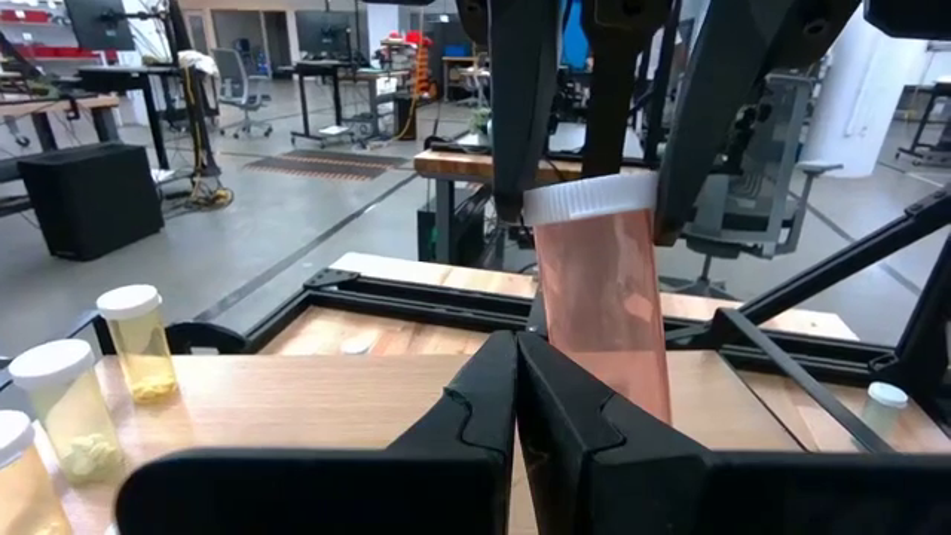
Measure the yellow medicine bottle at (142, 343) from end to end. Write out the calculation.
Real size ~ 6.5 cm
Edge pixels: (124, 288), (161, 399)
Size in the image = sqrt((161 - 124)**2 + (399 - 288)**2) = 117 px
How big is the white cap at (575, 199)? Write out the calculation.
Real size ~ 3.7 cm
Edge pixels: (525, 207), (656, 188)
Size in the image = sqrt((656 - 525)**2 + (207 - 188)**2) = 132 px
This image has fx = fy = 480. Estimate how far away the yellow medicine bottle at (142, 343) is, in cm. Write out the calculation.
Depth = focal length * real size / size in the image = 480 * 6.5 / 117 = 26.7 cm
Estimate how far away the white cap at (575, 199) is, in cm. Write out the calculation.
Depth = focal length * real size / size in the image = 480 * 3.7 / 132 = 13.5 cm
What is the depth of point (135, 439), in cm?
23.9
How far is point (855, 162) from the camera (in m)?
4.05
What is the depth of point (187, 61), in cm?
405.5
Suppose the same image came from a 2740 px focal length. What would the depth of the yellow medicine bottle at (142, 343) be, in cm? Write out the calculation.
Depth = focal length * real size / size in the image = 2740 * 6.5 / 117 = 152.2 cm
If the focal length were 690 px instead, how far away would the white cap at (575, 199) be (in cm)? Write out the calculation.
Depth = focal length * real size / size in the image = 690 * 3.7 / 132 = 19.3 cm
